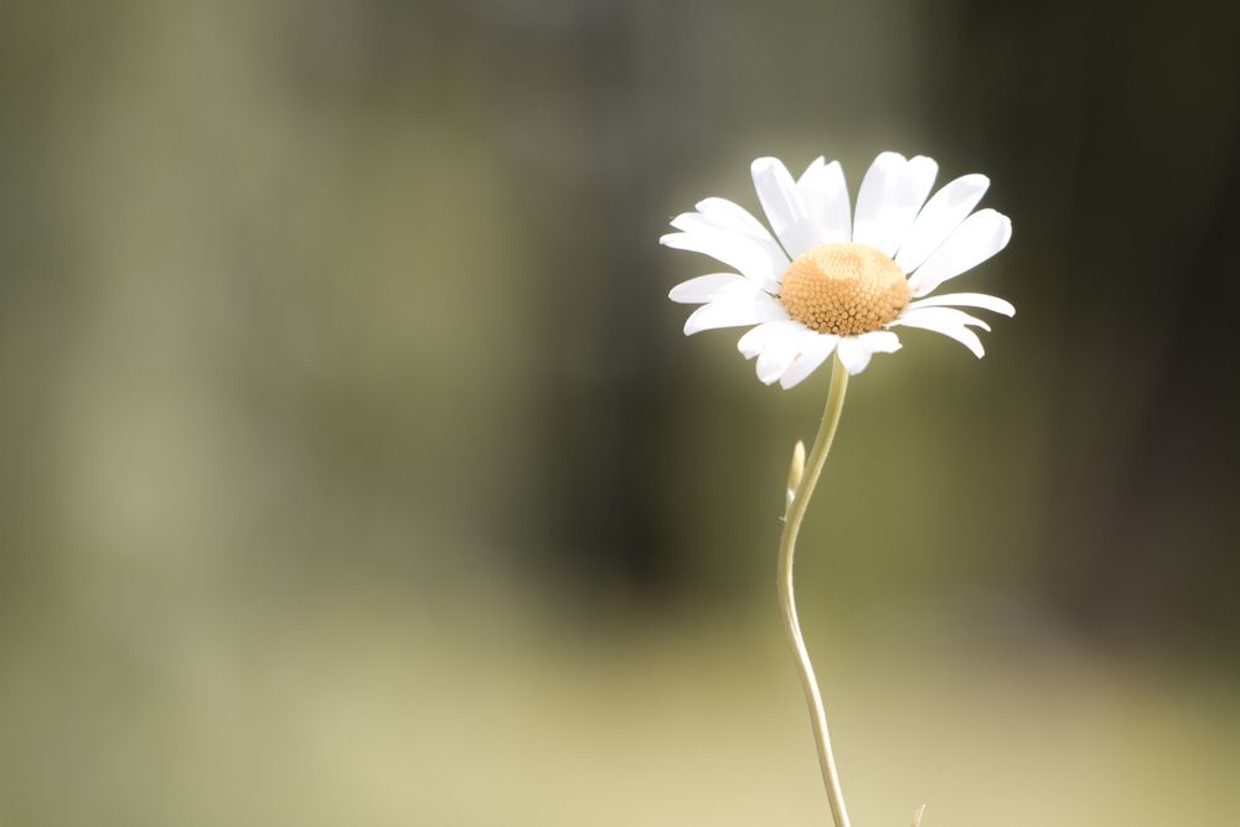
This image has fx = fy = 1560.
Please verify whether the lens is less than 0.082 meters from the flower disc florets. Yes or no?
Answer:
No
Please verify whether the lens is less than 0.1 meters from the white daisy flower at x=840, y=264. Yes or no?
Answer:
No
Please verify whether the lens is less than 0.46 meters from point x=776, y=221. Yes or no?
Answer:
Yes
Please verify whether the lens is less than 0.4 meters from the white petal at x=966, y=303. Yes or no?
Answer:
Yes
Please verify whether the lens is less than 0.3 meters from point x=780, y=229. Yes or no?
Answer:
Yes
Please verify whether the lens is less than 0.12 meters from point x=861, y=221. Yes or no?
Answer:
No
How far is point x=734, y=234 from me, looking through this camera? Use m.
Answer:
Depth: 0.205 meters.
